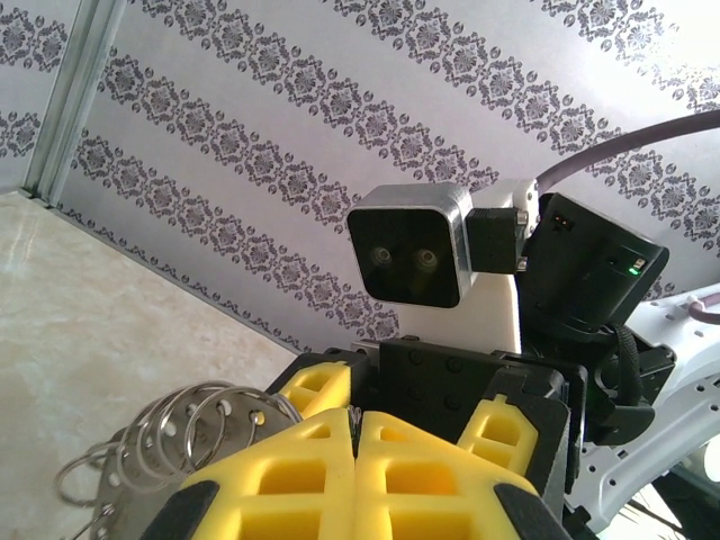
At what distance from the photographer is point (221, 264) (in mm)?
731

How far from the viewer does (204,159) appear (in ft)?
2.23

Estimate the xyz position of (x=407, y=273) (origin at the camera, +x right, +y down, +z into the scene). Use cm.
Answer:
(2.1, 0.0, 16.9)

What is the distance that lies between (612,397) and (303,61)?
0.57 m

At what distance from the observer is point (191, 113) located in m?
0.66

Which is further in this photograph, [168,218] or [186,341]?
[168,218]

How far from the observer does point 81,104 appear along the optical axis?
66.1 cm

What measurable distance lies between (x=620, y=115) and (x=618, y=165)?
0.225 feet

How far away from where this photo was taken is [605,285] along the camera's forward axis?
207 millimetres

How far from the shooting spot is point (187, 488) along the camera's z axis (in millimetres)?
63

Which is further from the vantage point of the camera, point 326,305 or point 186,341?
point 326,305

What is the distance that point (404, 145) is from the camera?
2.110ft

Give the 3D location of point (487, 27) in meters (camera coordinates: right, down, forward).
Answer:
(0.180, -0.328, 0.585)

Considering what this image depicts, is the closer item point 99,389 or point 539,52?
point 99,389

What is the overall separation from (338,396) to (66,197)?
747mm

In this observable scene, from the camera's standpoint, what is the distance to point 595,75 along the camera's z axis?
590mm

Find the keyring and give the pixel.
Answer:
[169, 450]

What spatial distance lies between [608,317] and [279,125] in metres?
0.55
